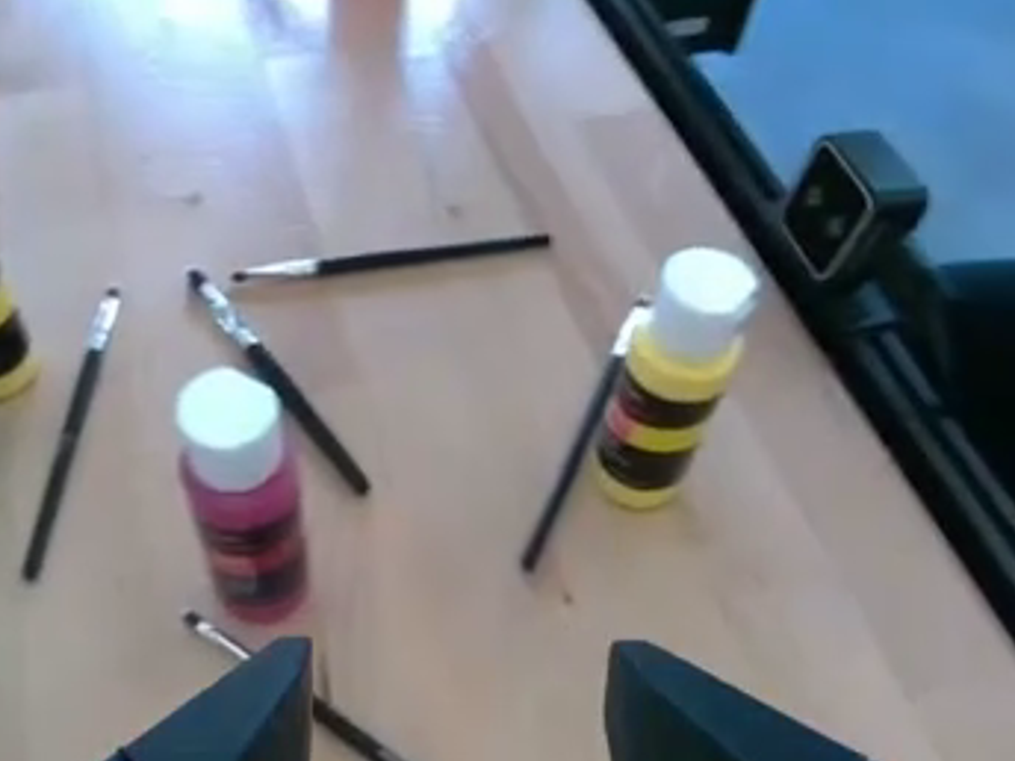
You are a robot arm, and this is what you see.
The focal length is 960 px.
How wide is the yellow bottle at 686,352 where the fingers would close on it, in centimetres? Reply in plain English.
The yellow bottle at 686,352: about 3.2 cm.
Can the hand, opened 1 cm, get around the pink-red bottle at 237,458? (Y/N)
N
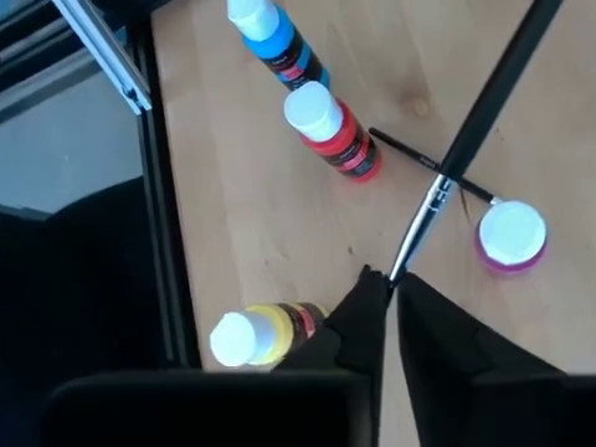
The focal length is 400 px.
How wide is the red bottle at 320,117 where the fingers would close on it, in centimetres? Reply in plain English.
The red bottle at 320,117: about 3.1 cm.
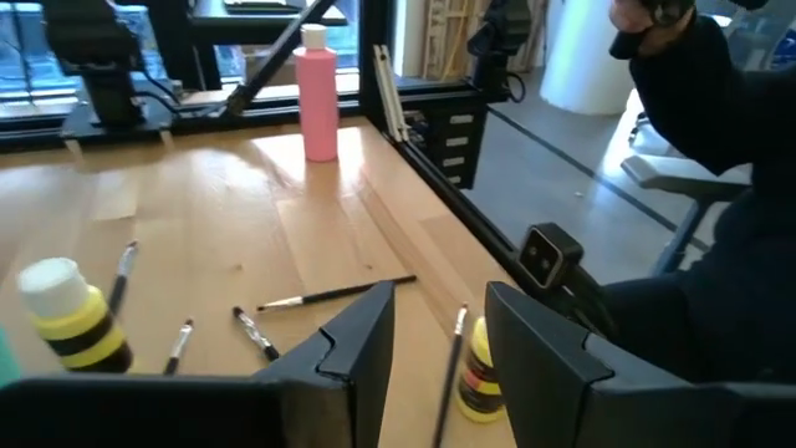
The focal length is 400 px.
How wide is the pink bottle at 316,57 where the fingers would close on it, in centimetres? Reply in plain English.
The pink bottle at 316,57: about 4.4 cm.
